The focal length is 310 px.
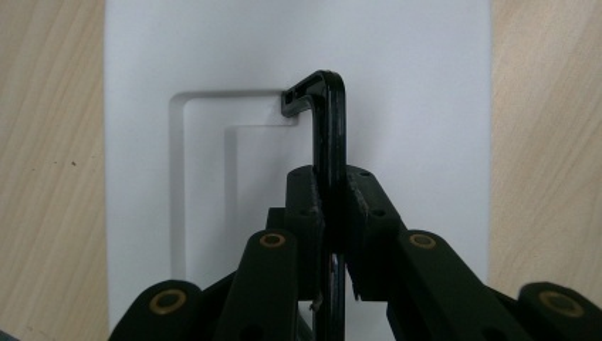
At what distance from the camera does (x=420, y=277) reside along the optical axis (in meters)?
0.060

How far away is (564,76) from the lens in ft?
0.499

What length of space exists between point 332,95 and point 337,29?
61mm

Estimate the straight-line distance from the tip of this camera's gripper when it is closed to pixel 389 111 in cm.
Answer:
4.6

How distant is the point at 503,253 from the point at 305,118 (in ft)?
0.404

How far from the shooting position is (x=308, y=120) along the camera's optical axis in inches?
5.35

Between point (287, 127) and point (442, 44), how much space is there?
2.90 inches

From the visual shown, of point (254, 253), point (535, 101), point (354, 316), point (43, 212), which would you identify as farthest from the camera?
point (43, 212)

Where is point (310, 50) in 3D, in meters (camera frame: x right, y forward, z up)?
(0.004, 0.132, 0.052)

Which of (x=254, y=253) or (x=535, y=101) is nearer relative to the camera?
(x=254, y=253)

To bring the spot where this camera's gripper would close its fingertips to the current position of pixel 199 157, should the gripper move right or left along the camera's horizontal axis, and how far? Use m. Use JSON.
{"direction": "left", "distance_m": 0.056}

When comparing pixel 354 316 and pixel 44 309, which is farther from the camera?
pixel 44 309

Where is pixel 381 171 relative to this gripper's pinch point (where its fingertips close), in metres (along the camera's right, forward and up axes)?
(0.025, 0.018, 0.007)

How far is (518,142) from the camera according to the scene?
0.155m

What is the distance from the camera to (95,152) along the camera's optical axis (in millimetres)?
172

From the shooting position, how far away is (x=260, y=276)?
0.061 metres

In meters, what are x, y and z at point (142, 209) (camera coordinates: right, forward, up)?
(-0.073, 0.142, -0.018)

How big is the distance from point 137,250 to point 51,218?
0.075 metres

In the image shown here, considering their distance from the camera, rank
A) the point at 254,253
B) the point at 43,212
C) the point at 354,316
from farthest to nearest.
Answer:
the point at 43,212 → the point at 354,316 → the point at 254,253

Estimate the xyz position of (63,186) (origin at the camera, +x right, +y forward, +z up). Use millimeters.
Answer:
(-136, 174, -9)

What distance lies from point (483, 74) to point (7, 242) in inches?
10.43

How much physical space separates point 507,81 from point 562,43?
31 mm

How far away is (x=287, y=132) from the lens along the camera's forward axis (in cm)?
13.7

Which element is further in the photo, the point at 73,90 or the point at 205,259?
the point at 73,90

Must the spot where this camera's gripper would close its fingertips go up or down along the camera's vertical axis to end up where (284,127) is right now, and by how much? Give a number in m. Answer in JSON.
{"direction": "up", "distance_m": 0.027}

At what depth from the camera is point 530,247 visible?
0.156 metres

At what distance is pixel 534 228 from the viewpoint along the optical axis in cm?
15.6
